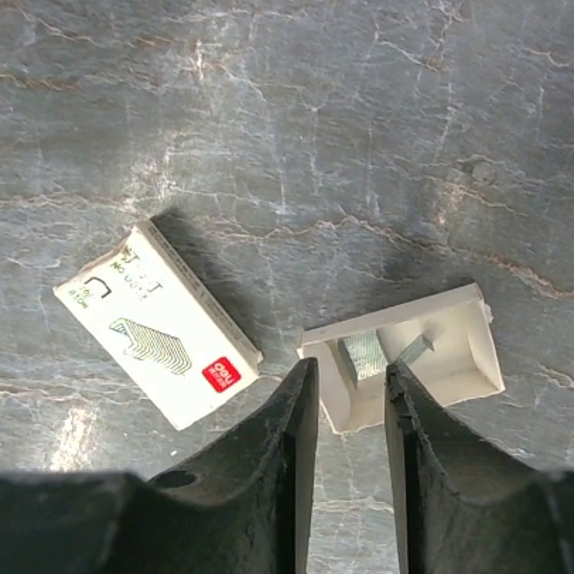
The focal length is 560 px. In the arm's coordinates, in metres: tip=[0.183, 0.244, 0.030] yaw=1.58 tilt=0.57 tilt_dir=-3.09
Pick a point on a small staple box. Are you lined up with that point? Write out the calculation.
Small staple box: pixel (156, 342)
Going straight down, the gripper lands at: (352, 350)
Gap right in the picture ~ -0.053 m
Gap up in the picture ~ 0.008 m
Picture right, in the arm's axes = (cos(yaw), sin(yaw)) = (cos(1.58), sin(1.58)) = (-0.009, 1.000)
Picture up, in the arm's axes = (-sin(yaw), cos(yaw)) = (-1.000, -0.009)
Move = gap right * picture right + gap up * picture up = -0.053 * (-0.009, 1.000) + 0.008 * (-1.000, -0.009) = (-0.008, -0.053) m
New position = tip + move = (0.183, 0.244) + (-0.008, -0.053) = (0.175, 0.191) m
Distance to move = sqrt((-0.008)**2 + (-0.053)**2) = 0.054 m
Lined up (within 0.02 m)? 0.054 >= 0.02, so no
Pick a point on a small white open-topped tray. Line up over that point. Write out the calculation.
Small white open-topped tray: pixel (438, 349)
Going straight down, the gripper lands at: (352, 350)
Gap right in the picture ~ 0.025 m
Gap up in the picture ~ 0.001 m
Picture right, in the arm's axes = (cos(yaw), sin(yaw)) = (cos(1.58), sin(1.58)) = (-0.009, 1.000)
Picture up, in the arm's axes = (-sin(yaw), cos(yaw)) = (-1.000, -0.009)
Move = gap right * picture right + gap up * picture up = 0.025 * (-0.009, 1.000) + 0.001 * (-1.000, -0.009) = (-0.001, 0.025) m
New position = tip + move = (0.183, 0.244) + (-0.001, 0.025) = (0.182, 0.269) m
Distance to move = sqrt((-0.001)**2 + 0.025**2) = 0.025 m
Lined up to begin with (within 0.02 m)? 0.025 >= 0.02, so no
